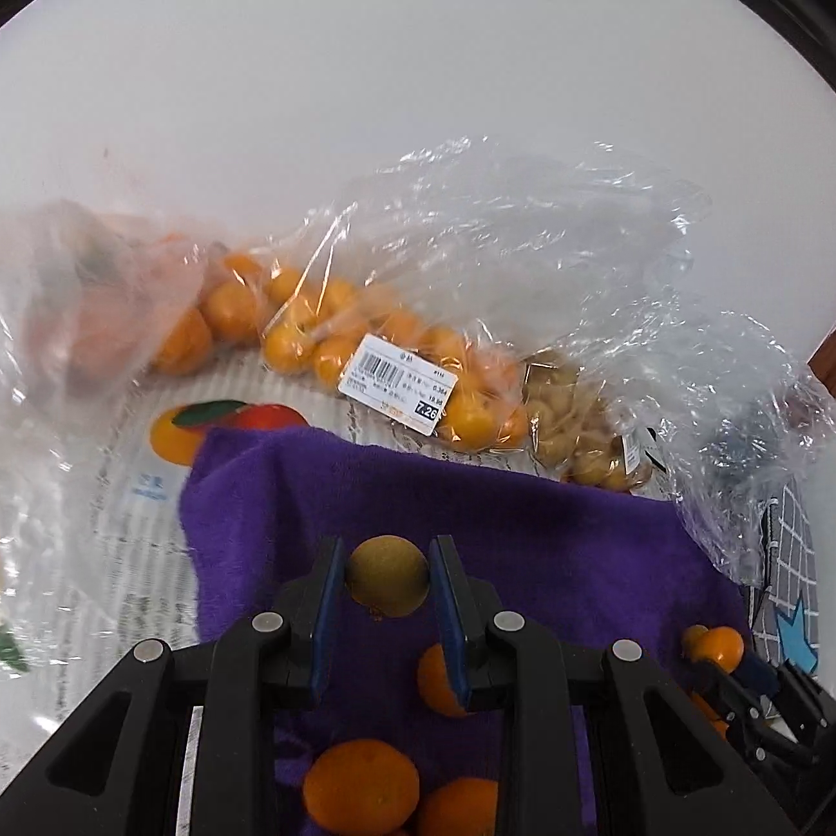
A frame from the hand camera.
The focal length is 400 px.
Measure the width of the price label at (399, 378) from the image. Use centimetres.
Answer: About 3.8 cm across.
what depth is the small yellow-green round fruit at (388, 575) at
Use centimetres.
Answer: It's 11.4 cm away.
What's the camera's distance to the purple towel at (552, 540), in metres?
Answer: Depth: 0.203 m.
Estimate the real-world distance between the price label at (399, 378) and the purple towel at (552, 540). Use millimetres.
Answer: Around 124 mm.
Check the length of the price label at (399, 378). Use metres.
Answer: It's about 0.059 m long.
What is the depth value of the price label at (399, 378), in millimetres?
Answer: Looks like 216 mm.
